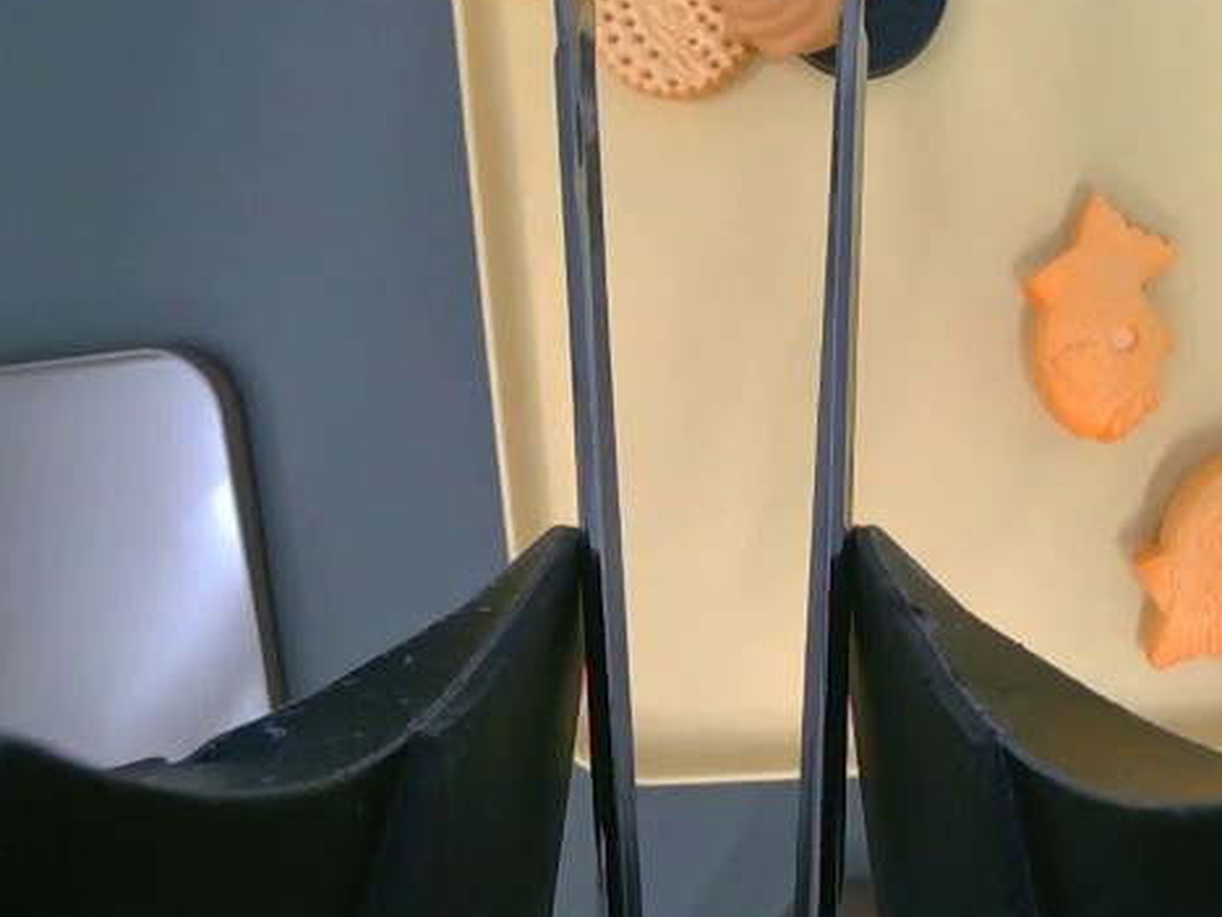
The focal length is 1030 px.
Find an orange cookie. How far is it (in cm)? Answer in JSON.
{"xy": [664, 43], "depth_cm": 27.5}
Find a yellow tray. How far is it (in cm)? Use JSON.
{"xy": [1116, 50], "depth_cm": 27.1}
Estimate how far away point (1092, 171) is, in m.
0.274
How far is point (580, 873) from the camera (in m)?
0.304
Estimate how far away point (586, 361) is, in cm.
29.2
